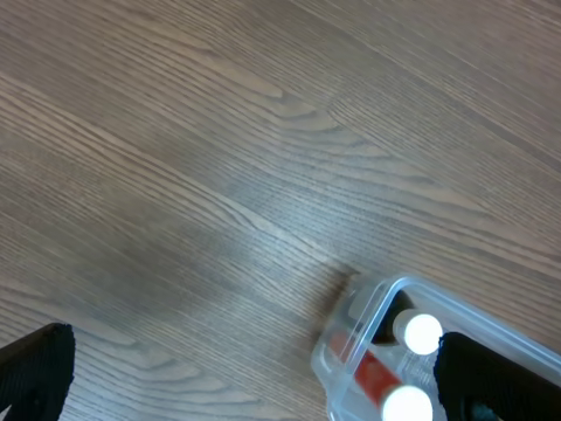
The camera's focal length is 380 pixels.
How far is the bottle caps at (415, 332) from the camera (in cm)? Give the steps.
Physical size ≈ 2.9 cm
Opposite edges: (410, 349), (423, 312)
Size in pixels = sqrt((423 - 410)^2 + (349 - 312)^2) = 39 px
Distance from the camera = focal length * physical size / size in pixels = 380 * 2.9 / 39 = 28.3 cm
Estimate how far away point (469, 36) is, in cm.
41.6
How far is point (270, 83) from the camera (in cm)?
38.4
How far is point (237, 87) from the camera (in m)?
0.379
